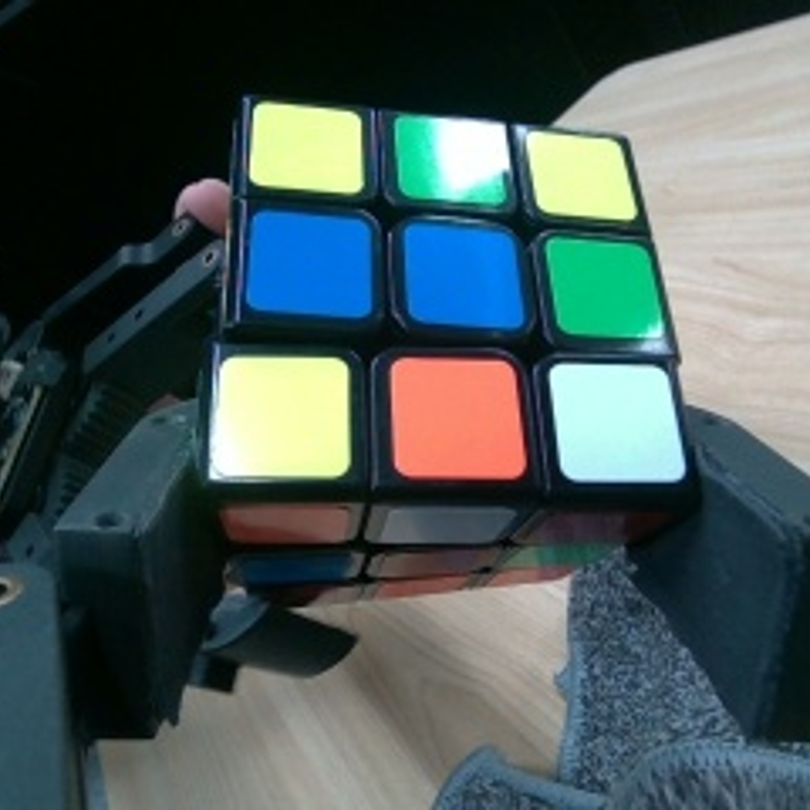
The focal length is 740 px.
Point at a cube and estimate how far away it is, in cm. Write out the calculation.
Location: (440, 288)
Edges: (210, 352), (676, 352)
Span in pixels = 676 - 210 = 466 px
Physical span ≈ 5.3 cm
Distance = focal length * physical span / span in pixels = 740 * 5.3 / 466 = 8.4 cm
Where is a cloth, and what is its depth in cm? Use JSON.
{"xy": [649, 710], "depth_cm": 18.6}
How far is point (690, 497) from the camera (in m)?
0.080
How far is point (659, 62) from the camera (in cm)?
57.1
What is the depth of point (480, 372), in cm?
8.1
